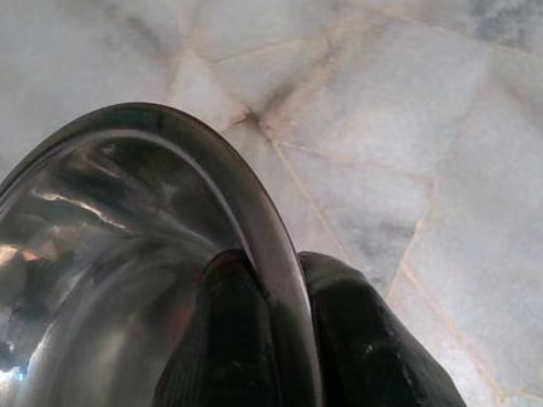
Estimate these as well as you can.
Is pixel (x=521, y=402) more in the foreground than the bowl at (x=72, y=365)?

no

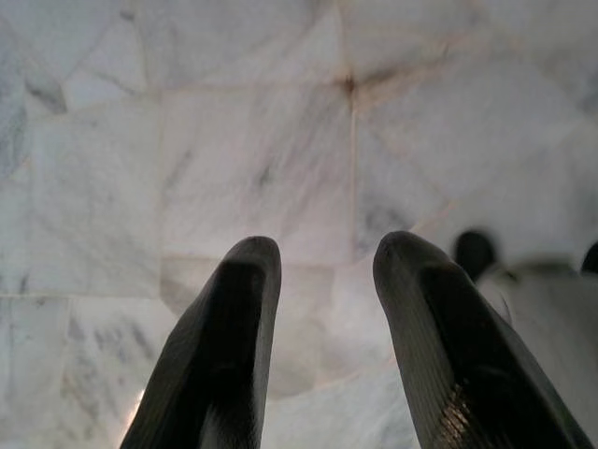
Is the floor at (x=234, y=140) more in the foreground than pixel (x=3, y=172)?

yes

